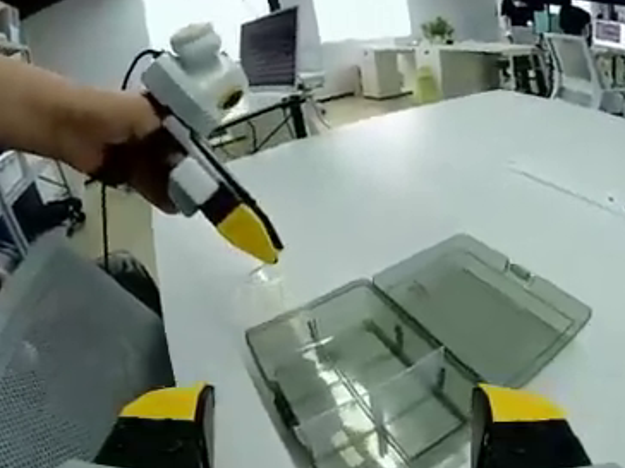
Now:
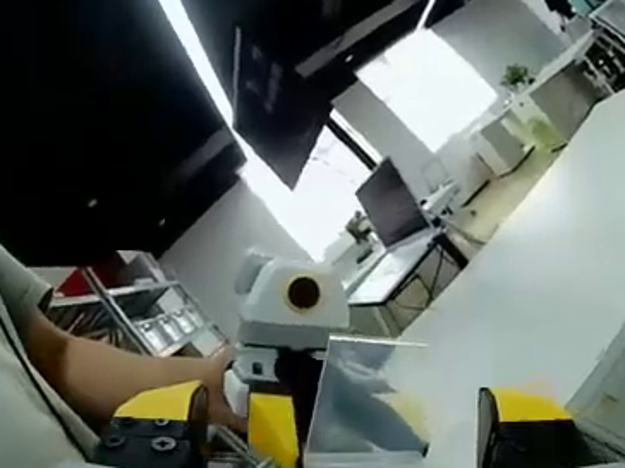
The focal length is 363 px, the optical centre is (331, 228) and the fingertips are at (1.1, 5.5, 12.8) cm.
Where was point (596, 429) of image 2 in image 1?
[405, 307]
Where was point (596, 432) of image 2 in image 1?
[405, 309]
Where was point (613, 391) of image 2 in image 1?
[425, 284]
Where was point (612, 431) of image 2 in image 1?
[418, 317]
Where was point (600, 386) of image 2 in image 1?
[413, 274]
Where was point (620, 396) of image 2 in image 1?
[430, 292]
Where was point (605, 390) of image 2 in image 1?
[417, 279]
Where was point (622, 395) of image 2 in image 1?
[432, 291]
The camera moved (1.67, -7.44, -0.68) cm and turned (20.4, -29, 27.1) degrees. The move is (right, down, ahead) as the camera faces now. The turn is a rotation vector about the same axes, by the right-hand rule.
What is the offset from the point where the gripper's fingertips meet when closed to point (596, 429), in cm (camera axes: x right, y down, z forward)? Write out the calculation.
Match in image 1: (405, 307)
Lens distortion: too large to triangulate
Depth by eye ≈ 19.7 cm
Right of the camera ≈ 21.1 cm
Down from the camera ≈ 16.0 cm
From the fingertips = (right, down, depth) - fingertips = (21.1, 16.0, 19.7) - (1.1, 5.5, 12.8) = (20.0, 10.5, 6.9) cm
Between the fingers? no
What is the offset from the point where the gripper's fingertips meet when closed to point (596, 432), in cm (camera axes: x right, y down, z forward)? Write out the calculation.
Match in image 1: (405, 309)
Lens distortion: too large to triangulate
Depth by eye ≈ 19.3 cm
Right of the camera ≈ 20.8 cm
Down from the camera ≈ 16.1 cm
From the fingertips = (right, down, depth) - fingertips = (20.8, 16.1, 19.3) - (1.1, 5.5, 12.8) = (19.7, 10.6, 6.5) cm
Between the fingers? no
